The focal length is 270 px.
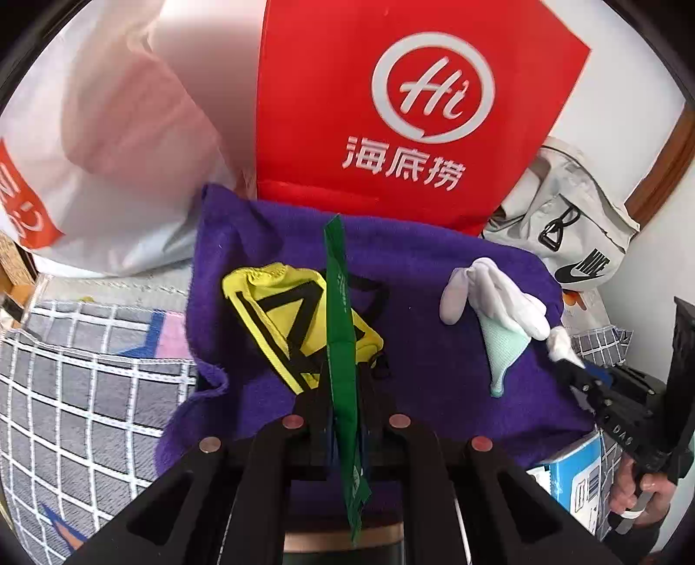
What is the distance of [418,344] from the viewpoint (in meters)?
0.20

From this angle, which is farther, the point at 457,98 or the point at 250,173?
the point at 250,173

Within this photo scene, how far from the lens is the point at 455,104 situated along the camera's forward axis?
131mm

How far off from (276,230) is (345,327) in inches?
5.63

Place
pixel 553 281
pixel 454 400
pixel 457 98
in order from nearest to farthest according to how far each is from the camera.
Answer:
1. pixel 457 98
2. pixel 454 400
3. pixel 553 281

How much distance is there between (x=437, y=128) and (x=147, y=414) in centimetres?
28.1

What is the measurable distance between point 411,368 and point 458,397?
0.05 m

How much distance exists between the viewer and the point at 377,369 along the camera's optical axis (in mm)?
185

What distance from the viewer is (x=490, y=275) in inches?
7.65

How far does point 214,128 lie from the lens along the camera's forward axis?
0.502 feet

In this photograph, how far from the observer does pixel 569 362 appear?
0.17 meters

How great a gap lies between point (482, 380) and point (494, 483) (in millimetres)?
175

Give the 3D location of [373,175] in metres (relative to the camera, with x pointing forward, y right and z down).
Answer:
(0.189, 0.023, -0.097)

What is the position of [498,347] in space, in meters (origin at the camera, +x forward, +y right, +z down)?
(0.197, 0.131, 0.038)

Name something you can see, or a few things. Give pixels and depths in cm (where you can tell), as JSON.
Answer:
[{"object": "mint green cuff", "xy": [504, 347], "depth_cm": 19.2}, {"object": "green packet", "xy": [341, 330], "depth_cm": 9.1}, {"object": "white plastic bag", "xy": [100, 144]}, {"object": "grey checked cloth", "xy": [78, 391]}, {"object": "red bag", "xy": [391, 109], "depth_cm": 13.9}, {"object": "purple towel", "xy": [426, 313], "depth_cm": 22.0}]

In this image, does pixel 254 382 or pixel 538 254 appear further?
pixel 538 254

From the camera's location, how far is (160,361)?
15.4cm

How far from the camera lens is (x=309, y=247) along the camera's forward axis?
22.0 cm
